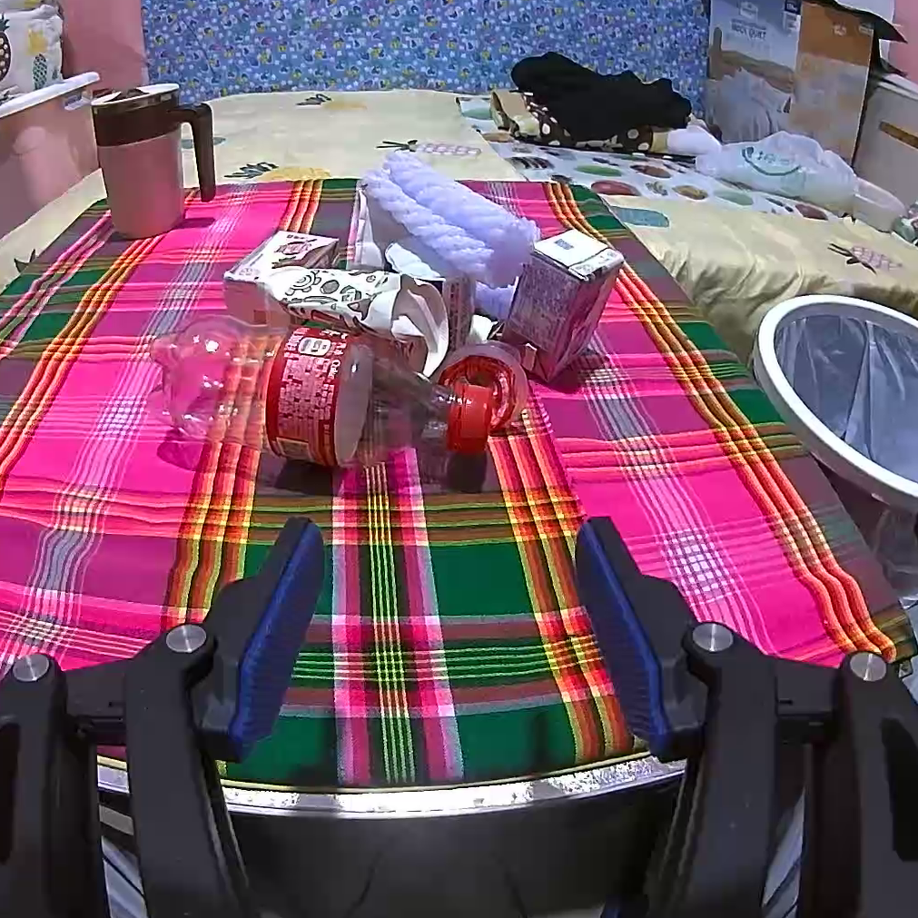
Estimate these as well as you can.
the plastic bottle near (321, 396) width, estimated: 5.6 centimetres
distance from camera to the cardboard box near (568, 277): 27.4 centimetres
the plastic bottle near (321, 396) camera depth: 21.8 centimetres
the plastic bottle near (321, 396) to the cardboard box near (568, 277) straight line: 13.6 centimetres
